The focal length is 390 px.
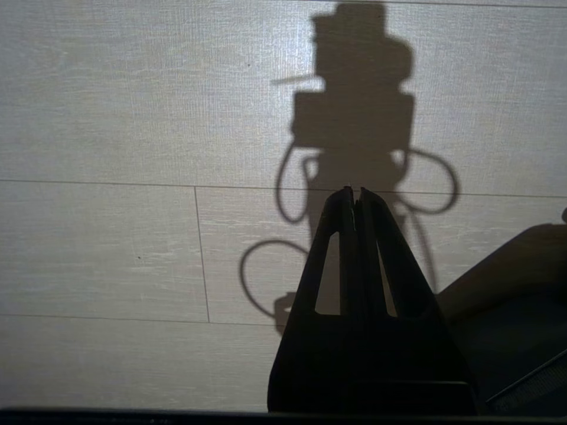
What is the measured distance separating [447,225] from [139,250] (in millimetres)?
385

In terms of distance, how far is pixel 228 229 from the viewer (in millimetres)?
477

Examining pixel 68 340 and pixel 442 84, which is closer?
pixel 442 84

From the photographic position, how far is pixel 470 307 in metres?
0.479

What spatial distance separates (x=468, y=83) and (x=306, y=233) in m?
0.246

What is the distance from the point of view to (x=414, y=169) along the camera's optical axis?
42.5 cm

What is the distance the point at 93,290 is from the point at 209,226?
194 mm

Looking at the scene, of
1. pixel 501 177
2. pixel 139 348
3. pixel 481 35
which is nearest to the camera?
pixel 481 35

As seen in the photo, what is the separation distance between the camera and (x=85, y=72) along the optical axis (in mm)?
429

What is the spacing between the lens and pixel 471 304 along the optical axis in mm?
478

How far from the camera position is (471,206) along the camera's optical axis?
432 mm

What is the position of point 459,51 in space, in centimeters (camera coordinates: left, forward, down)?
(-17.9, 37.6, -16.5)

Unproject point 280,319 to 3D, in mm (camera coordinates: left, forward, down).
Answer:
(4, 518, 144)

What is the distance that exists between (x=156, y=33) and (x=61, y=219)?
257 mm

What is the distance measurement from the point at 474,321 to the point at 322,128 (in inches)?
12.16

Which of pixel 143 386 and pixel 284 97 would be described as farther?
pixel 143 386

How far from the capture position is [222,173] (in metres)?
0.452

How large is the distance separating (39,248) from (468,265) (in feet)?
1.796

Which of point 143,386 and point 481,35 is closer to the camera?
point 481,35

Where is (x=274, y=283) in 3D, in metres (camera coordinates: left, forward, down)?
(0.010, 0.498, 0.092)

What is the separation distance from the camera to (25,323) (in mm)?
571

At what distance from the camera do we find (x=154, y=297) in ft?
1.732

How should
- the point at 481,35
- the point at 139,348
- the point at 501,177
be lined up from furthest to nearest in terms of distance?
the point at 139,348 → the point at 501,177 → the point at 481,35
